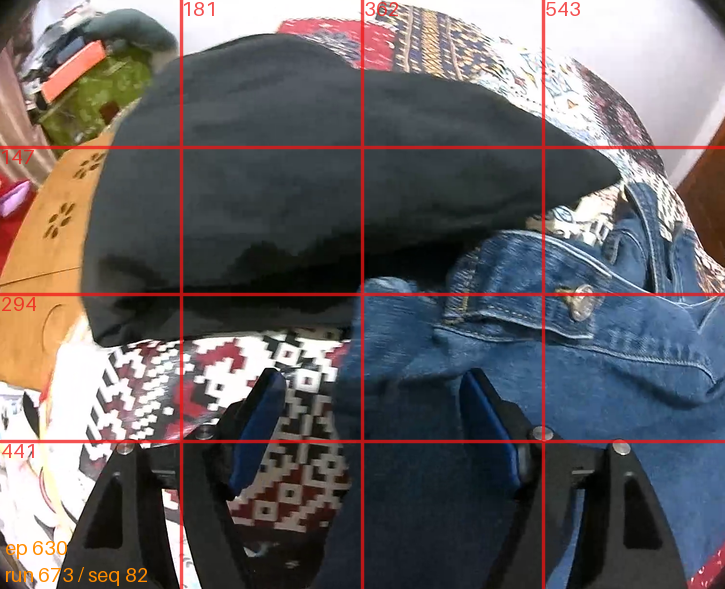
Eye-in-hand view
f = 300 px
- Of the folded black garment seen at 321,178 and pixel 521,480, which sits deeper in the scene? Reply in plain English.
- I'd go with the folded black garment seen at 321,178.
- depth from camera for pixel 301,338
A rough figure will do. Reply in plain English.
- It's about 5 inches away.
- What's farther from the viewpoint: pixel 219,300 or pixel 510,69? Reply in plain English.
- Pixel 510,69.
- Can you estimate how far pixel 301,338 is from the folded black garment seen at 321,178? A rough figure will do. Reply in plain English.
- roughly 3 inches
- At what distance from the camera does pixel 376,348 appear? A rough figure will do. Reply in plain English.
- That's 4 inches.
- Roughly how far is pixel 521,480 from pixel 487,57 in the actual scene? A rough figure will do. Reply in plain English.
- approx 19 inches
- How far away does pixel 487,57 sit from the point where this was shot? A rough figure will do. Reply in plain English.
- Roughly 12 inches from the viewpoint.
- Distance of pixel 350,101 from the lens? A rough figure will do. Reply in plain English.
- 3 inches.
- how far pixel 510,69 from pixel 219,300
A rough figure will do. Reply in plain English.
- Straight line: 18 inches.
